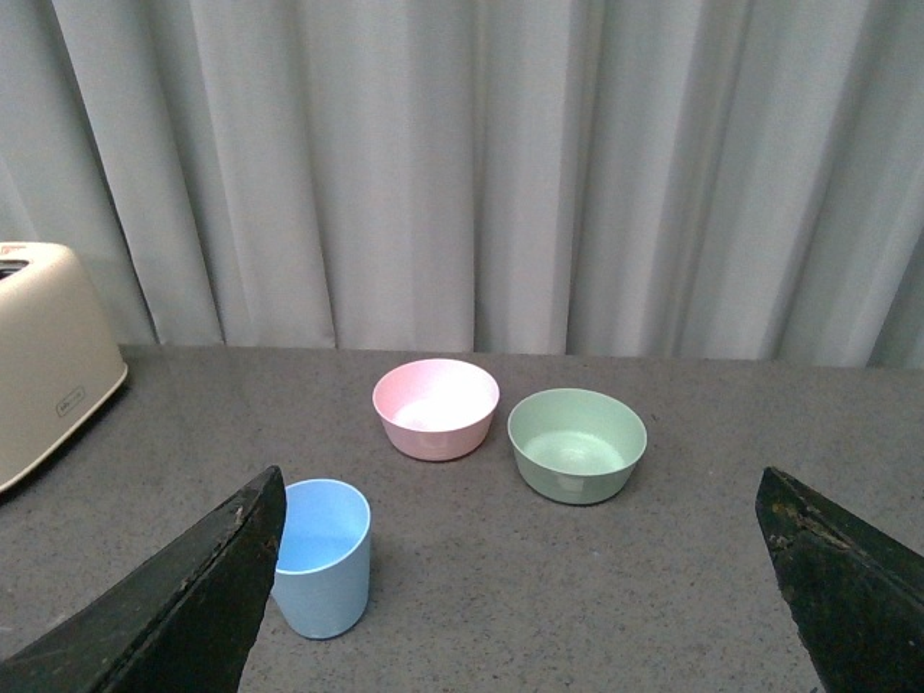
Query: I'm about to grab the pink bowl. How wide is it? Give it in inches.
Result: 4.5
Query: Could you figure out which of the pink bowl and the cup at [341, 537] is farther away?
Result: pink bowl
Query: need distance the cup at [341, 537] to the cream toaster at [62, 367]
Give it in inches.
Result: 13.5
